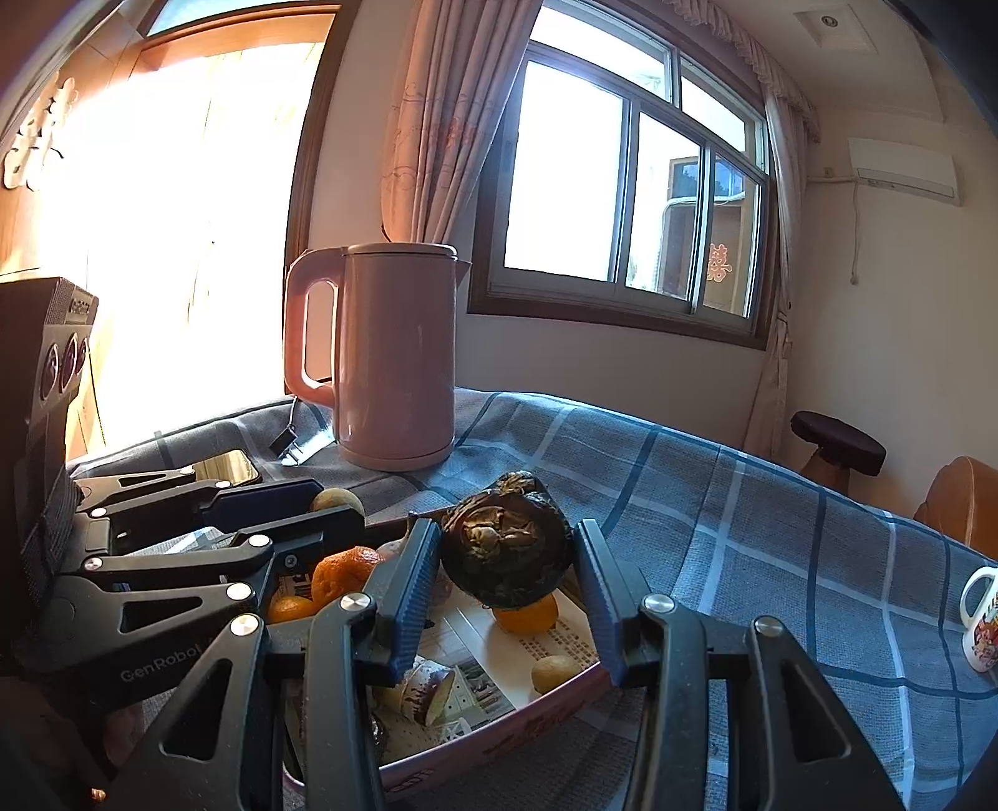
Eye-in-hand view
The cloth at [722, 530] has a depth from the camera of 0.304 m.
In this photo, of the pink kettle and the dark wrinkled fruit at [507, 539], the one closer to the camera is the dark wrinkled fruit.
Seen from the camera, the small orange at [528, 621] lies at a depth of 0.204 m.
